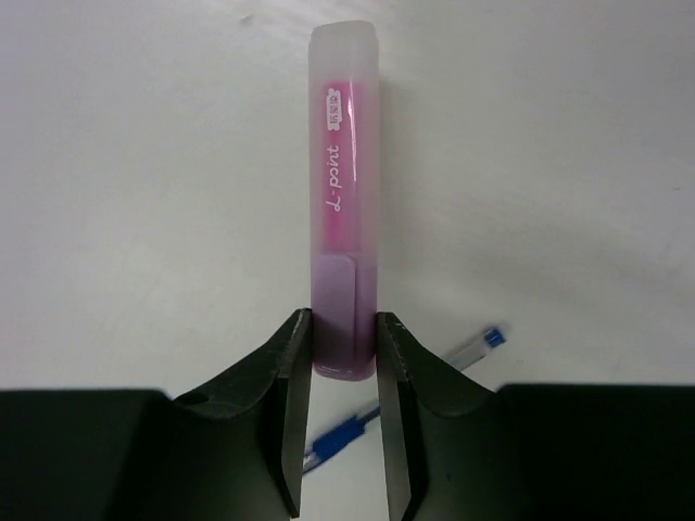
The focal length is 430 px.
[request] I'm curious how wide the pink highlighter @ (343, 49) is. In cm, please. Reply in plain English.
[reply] The real width of the pink highlighter @ (343, 49) is roughly 2.2 centimeters.
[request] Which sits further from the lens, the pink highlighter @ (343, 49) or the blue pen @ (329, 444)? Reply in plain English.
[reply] From the camera's viewpoint, the farther of the blue pen @ (329, 444) and the pink highlighter @ (343, 49) is the blue pen.
